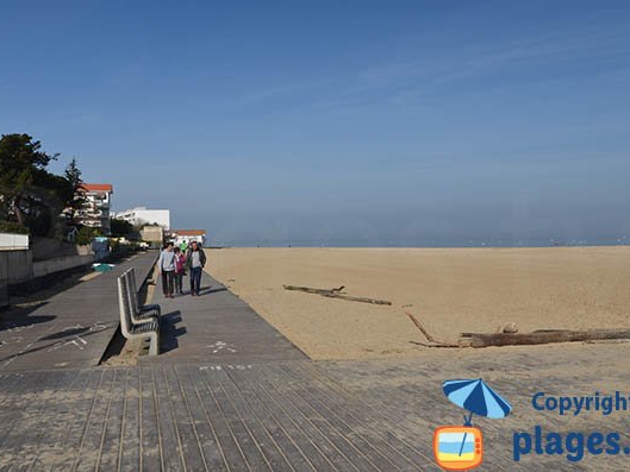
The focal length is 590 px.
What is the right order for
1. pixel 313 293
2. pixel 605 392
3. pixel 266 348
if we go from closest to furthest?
pixel 605 392, pixel 266 348, pixel 313 293

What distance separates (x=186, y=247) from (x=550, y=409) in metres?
24.9

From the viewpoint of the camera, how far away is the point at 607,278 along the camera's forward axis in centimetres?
2571

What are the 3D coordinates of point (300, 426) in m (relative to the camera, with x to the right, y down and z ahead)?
(-0.13, 1.70, 5.24)

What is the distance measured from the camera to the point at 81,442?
15.6ft

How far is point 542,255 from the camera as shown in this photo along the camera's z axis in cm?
5559

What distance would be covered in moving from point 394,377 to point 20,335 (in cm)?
688

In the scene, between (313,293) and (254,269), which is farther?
(254,269)

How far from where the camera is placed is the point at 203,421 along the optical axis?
5.34m

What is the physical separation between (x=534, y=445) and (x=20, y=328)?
964cm

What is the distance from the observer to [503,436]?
511 cm

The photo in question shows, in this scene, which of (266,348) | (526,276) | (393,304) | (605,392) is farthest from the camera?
(526,276)

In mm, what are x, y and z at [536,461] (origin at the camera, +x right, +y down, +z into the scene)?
(1699, 1737, 4526)

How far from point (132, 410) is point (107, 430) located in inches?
23.1

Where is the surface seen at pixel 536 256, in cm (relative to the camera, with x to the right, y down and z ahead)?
(1988, 182, 5297)

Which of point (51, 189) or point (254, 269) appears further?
point (51, 189)

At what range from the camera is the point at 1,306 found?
13.8 metres

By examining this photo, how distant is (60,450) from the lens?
4583mm

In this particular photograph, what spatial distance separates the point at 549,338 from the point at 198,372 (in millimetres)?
6040

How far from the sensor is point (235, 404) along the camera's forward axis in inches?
232

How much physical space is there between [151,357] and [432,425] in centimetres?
445

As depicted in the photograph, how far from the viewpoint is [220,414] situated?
5557 millimetres
